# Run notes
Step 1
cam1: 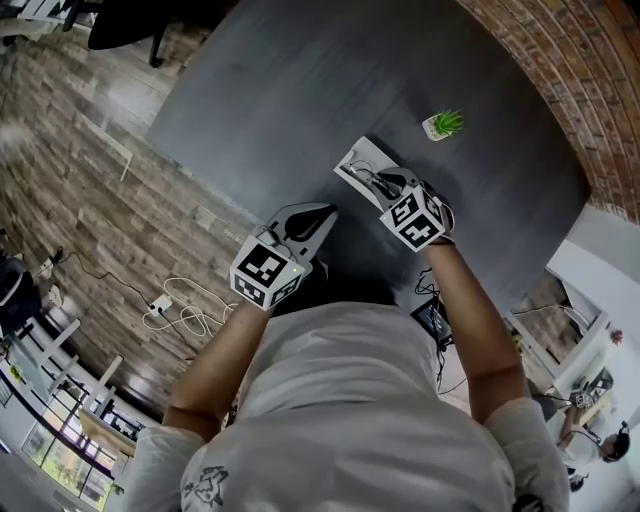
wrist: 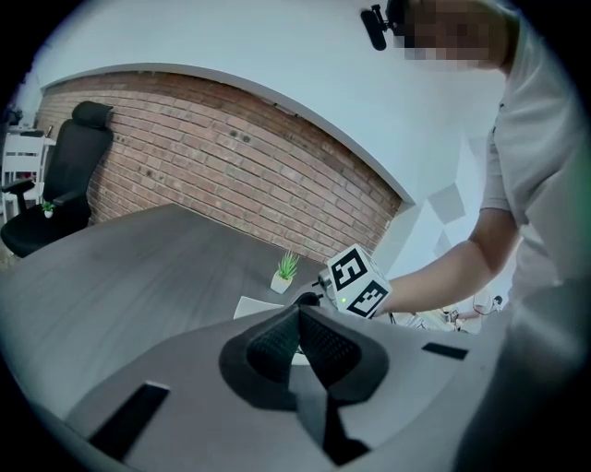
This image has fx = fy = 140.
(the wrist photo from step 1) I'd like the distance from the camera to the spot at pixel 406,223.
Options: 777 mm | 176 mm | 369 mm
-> 777 mm
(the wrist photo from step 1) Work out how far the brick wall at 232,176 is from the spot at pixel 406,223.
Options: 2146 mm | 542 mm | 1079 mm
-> 1079 mm
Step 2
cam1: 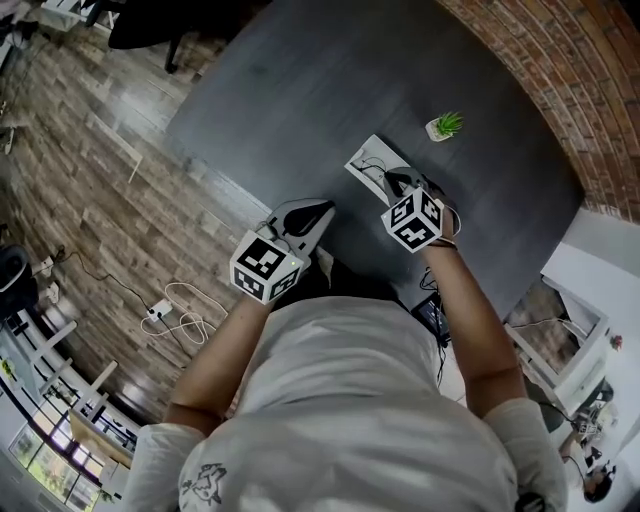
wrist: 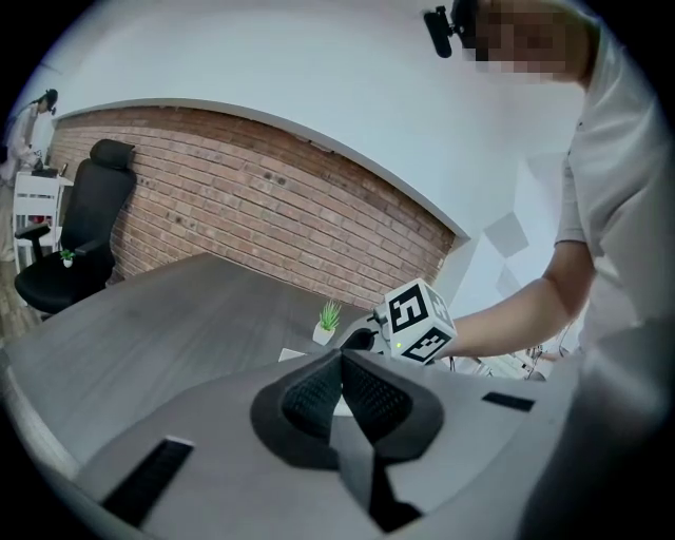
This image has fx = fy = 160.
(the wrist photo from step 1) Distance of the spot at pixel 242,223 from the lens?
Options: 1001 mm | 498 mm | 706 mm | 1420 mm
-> 706 mm
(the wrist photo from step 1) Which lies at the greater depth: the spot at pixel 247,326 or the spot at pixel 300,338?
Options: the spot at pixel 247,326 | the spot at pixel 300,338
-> the spot at pixel 300,338
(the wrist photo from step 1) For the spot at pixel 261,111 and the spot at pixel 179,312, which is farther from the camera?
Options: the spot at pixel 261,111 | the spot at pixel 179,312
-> the spot at pixel 261,111
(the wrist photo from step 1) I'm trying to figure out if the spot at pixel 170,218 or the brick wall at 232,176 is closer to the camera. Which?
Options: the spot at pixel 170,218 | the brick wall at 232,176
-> the spot at pixel 170,218
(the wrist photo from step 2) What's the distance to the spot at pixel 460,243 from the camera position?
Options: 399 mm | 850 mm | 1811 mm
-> 850 mm
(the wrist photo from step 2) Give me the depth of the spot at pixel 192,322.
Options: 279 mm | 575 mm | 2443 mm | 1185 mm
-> 279 mm
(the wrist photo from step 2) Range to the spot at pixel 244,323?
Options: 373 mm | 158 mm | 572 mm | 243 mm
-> 373 mm
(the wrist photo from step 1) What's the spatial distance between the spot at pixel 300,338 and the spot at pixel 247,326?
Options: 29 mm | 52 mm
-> 52 mm
